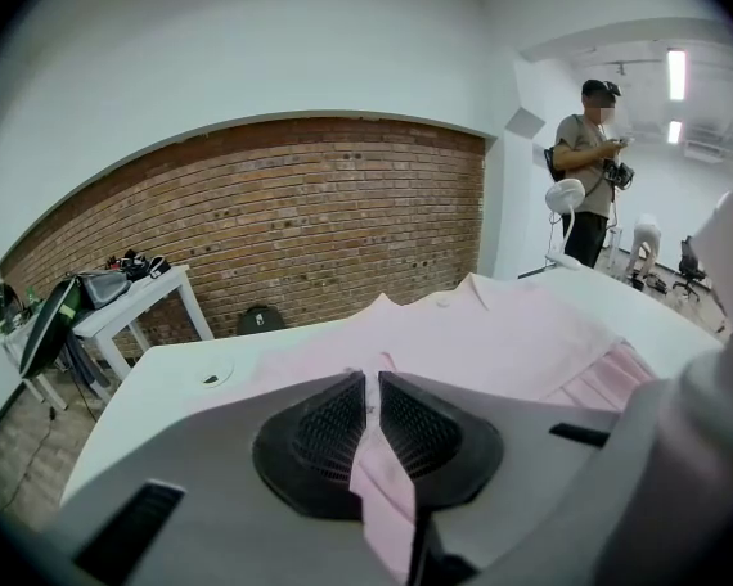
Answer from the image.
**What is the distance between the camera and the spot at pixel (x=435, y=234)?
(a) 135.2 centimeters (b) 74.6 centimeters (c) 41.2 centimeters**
(a) 135.2 centimeters

